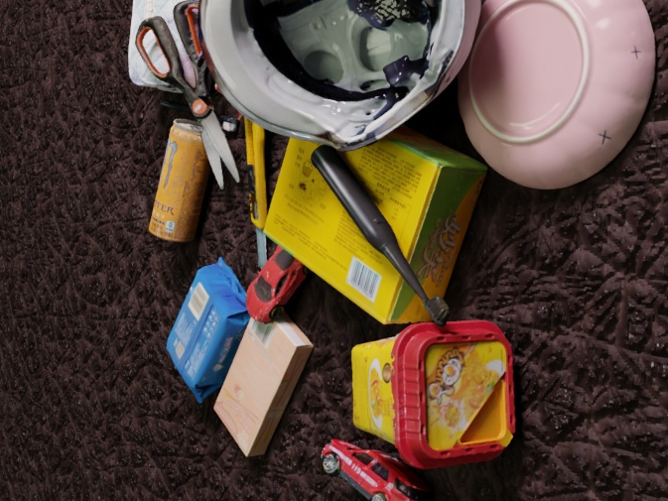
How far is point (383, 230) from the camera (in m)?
0.770
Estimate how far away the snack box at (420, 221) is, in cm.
86.8
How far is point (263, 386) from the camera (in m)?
1.005
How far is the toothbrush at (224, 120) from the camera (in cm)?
115.5
